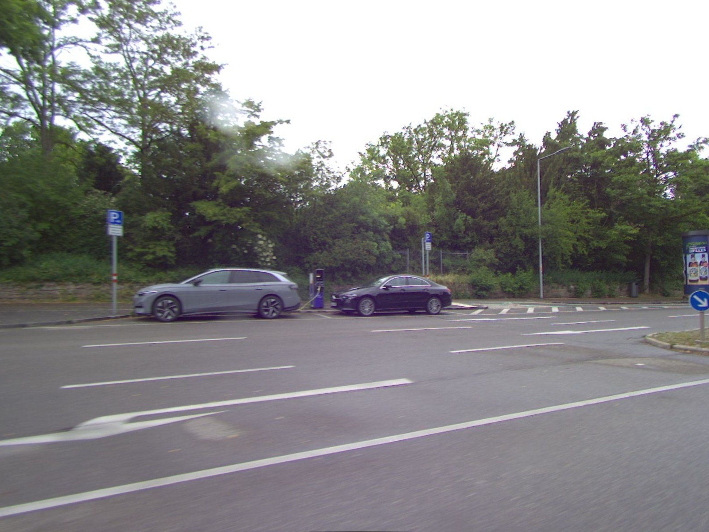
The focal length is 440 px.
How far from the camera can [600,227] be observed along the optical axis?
28.5m

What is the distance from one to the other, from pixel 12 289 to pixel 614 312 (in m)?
22.4

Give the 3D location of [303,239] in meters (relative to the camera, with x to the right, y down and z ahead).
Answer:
(-2.70, -1.36, 23.22)

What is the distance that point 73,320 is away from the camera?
11636mm

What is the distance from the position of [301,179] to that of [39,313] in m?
12.5

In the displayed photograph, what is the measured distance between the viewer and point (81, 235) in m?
19.2

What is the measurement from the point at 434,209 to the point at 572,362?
65.2 feet

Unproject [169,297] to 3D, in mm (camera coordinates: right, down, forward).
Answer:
(-5273, 866, 12570)

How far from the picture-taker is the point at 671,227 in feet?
101

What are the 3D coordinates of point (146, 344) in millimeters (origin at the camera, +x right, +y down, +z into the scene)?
(-3845, 1403, 8129)

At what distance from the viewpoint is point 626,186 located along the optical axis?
28282mm

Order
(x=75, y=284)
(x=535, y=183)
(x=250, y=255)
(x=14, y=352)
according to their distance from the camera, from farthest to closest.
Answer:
(x=535, y=183), (x=250, y=255), (x=75, y=284), (x=14, y=352)

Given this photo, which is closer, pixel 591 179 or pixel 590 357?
pixel 590 357

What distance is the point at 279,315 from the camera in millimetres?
13466

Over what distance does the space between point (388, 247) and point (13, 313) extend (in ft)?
61.4

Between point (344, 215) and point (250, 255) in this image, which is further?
point (344, 215)

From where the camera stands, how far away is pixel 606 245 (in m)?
30.0

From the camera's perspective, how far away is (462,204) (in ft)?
91.3

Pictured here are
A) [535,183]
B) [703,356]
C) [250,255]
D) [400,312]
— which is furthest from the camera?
[535,183]

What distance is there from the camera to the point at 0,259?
17.0m

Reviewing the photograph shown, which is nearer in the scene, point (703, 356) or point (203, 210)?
point (703, 356)

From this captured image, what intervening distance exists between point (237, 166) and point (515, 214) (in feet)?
57.5

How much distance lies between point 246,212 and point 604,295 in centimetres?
2042
